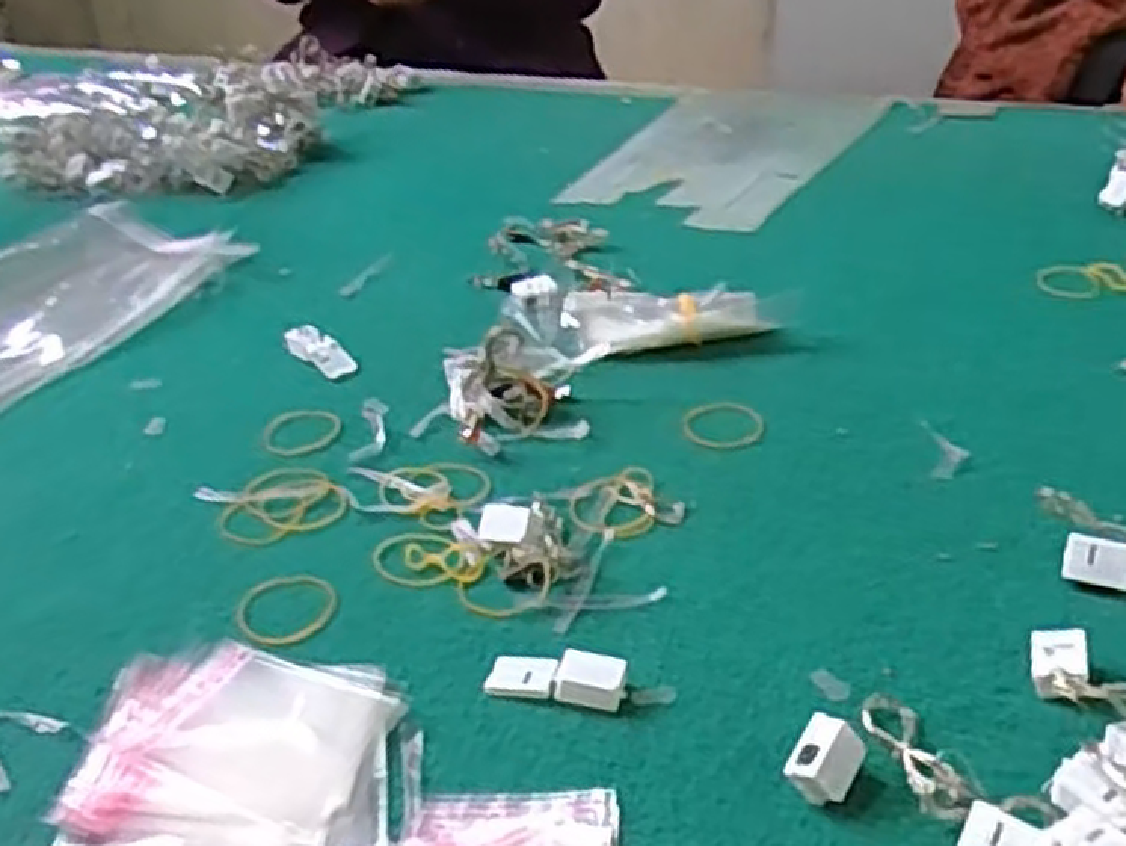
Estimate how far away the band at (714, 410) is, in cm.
61.9
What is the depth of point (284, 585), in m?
0.51
